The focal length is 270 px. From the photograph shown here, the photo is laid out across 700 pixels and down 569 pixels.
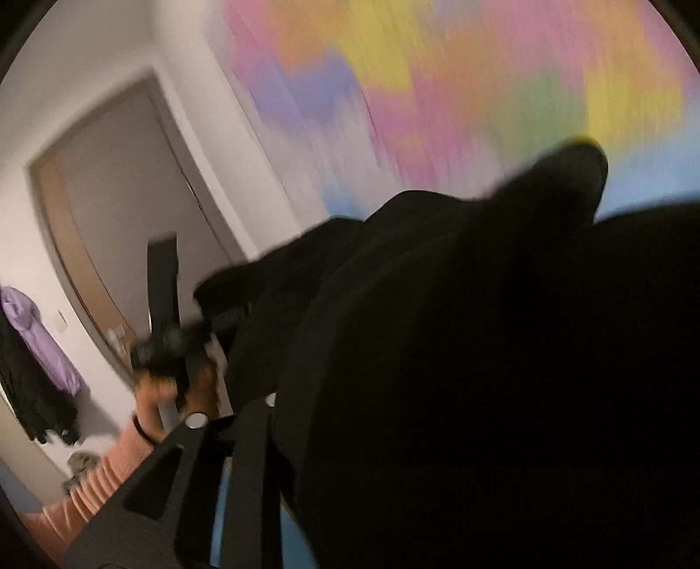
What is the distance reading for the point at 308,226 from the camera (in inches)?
21.18

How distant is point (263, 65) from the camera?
0.961 feet

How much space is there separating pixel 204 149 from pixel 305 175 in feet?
2.972

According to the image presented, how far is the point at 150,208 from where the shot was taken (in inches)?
39.49

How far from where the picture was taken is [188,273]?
1093 mm

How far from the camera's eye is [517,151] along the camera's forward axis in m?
0.144

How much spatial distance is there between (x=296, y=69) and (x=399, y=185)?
20.4 centimetres

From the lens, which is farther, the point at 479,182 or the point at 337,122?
the point at 337,122

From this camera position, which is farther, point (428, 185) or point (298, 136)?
point (298, 136)

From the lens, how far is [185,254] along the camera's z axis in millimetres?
1085

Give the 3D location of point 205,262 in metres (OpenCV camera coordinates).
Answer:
(-0.695, -0.099, 1.136)

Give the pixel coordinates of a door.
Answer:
(123, 210)

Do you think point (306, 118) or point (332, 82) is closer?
point (332, 82)

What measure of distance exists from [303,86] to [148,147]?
129.1 cm

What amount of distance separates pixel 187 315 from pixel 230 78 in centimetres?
104.0

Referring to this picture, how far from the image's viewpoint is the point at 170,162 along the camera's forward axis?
102.8 centimetres

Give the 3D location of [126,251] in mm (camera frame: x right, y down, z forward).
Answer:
(-1104, -153, 963)

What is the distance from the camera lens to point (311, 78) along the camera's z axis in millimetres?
250
